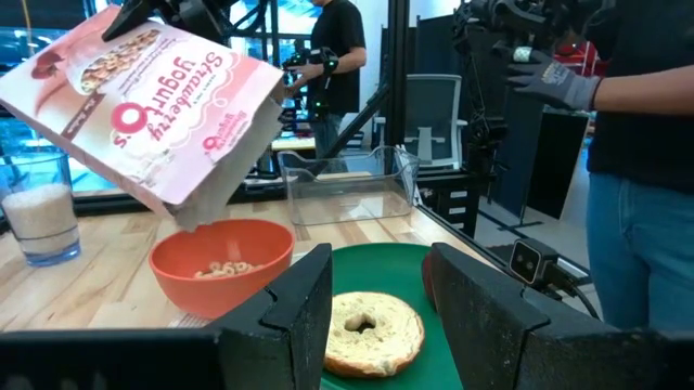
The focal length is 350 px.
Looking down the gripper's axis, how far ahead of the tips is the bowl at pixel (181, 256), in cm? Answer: About 26.1cm.
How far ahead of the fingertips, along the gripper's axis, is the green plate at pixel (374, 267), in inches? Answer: About 11.6in.
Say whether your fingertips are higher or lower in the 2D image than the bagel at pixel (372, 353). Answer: Higher.
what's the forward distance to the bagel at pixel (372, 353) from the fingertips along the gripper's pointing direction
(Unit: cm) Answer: About 13.3cm.
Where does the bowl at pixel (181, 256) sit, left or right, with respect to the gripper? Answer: Left.
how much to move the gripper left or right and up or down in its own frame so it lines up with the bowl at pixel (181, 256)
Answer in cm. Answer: Left 20.7cm, then down 14.6cm.
